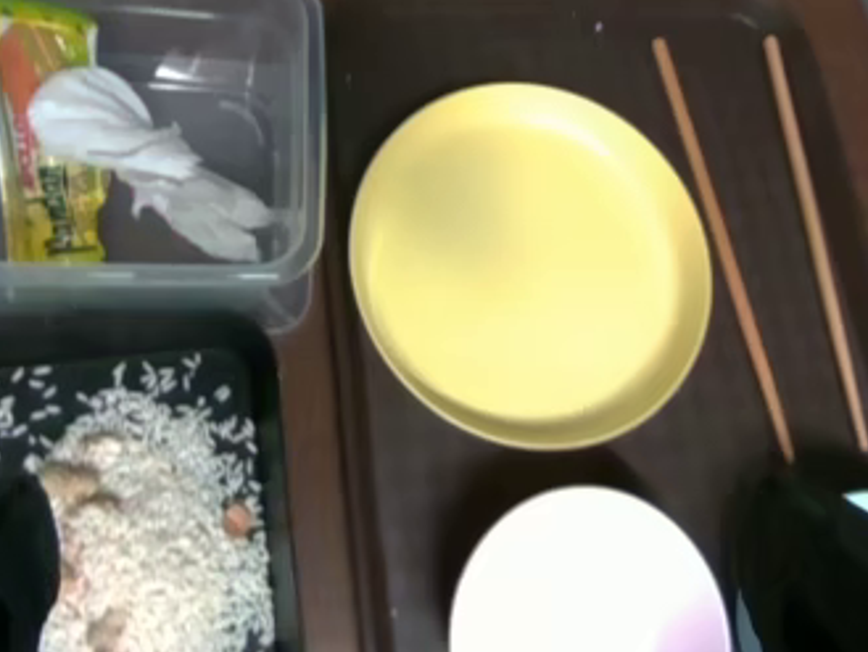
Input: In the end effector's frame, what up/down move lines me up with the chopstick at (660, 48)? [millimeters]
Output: Down 61 millimeters.
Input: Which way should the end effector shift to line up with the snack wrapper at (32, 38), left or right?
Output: Left.
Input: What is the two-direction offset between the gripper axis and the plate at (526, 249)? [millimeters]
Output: Right 70 millimeters and down 138 millimeters.
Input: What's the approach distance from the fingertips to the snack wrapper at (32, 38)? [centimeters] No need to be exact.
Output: 28 centimeters.
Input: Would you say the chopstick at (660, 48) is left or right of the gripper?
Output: Right.
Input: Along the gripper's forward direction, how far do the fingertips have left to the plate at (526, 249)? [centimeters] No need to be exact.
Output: 31 centimeters.
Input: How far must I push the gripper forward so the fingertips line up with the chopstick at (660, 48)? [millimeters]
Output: 411 millimeters.
